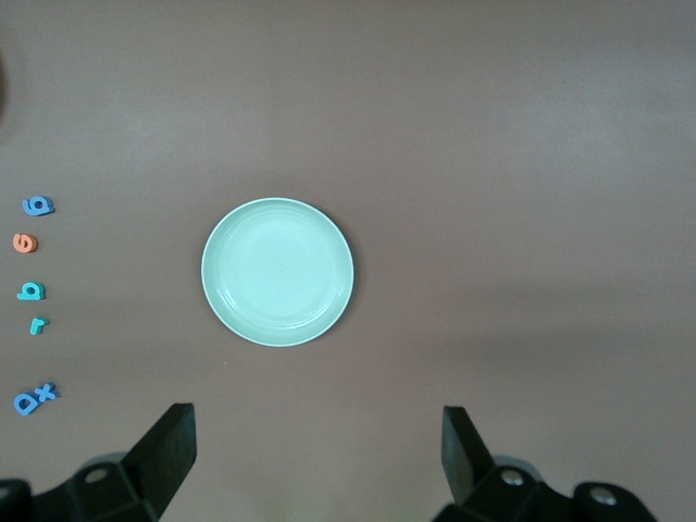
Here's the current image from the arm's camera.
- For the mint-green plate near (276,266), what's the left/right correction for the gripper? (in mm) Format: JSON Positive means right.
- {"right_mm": -85}
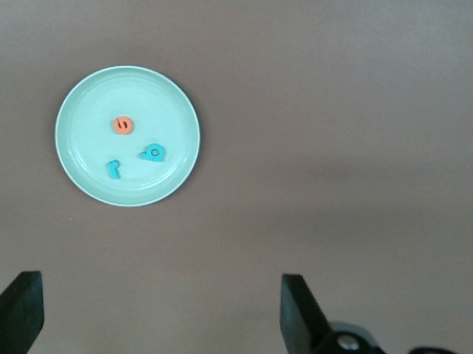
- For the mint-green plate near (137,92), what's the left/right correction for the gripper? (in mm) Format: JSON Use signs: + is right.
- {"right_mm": -61}
